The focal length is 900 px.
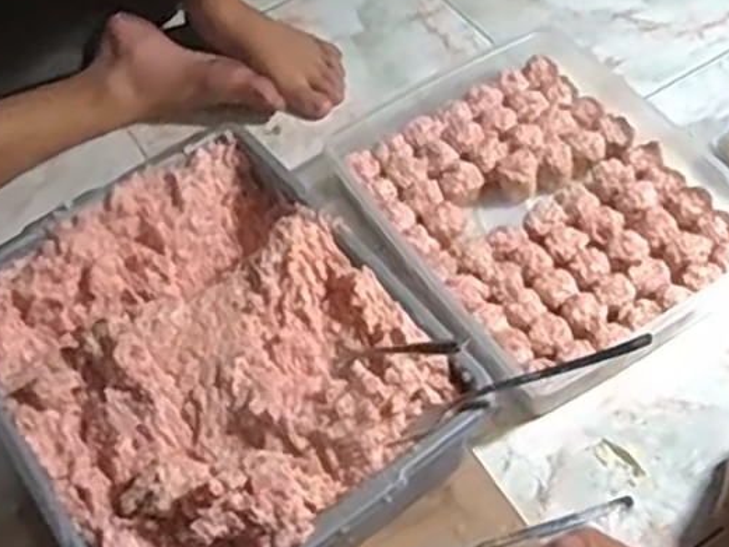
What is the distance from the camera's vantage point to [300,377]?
0.664m

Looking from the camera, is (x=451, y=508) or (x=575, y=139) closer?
(x=451, y=508)

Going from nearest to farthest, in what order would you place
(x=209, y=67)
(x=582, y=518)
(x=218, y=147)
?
(x=582, y=518), (x=218, y=147), (x=209, y=67)

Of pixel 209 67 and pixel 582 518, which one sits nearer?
pixel 582 518

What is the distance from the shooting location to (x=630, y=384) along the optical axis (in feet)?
2.446

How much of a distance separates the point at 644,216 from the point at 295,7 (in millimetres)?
522

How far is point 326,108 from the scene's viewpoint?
1.013 meters

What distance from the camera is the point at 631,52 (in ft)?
3.295

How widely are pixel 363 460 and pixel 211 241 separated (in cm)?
27.8

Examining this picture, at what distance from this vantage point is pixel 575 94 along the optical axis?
92.3cm

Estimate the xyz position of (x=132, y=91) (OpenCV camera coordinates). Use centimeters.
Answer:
(-24.8, -19.4, 100.8)

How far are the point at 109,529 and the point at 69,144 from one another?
51.9 cm

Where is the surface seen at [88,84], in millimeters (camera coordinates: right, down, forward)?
(-289, -197, 991)

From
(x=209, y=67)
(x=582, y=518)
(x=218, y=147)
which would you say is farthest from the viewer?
(x=209, y=67)

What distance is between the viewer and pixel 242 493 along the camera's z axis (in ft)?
1.937

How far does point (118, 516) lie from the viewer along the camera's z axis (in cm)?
61.8

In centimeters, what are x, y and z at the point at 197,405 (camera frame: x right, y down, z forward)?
(-12.1, 9.7, 66.5)

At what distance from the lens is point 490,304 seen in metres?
0.786

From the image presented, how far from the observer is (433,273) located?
81.3cm

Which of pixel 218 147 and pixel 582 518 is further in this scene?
pixel 218 147

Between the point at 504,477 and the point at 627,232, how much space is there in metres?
0.254

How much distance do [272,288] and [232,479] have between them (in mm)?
171

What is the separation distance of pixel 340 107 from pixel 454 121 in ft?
0.479
